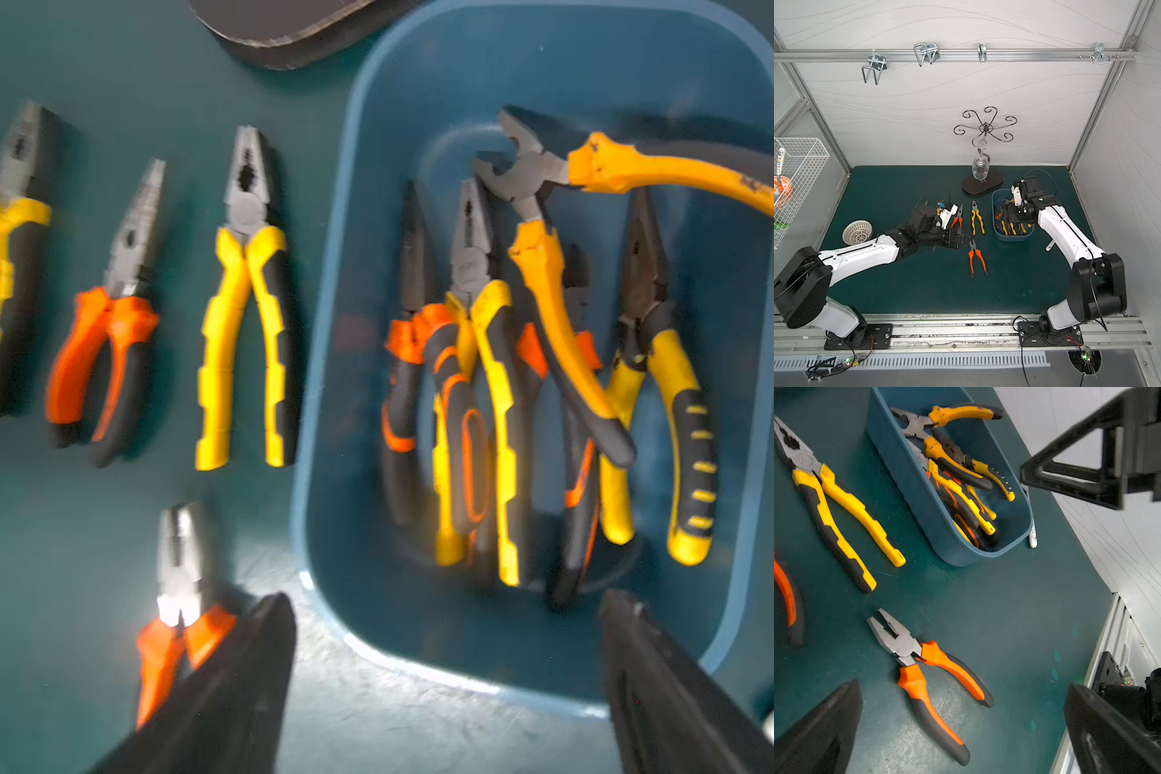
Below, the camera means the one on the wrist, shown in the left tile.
Compared with the fingertips, the storage box located at (332, 283) sits off to the side by 2 inches to the left.
The along-axis distance from the fingertips to the storage box located at (332, 283) works out to 4 inches.
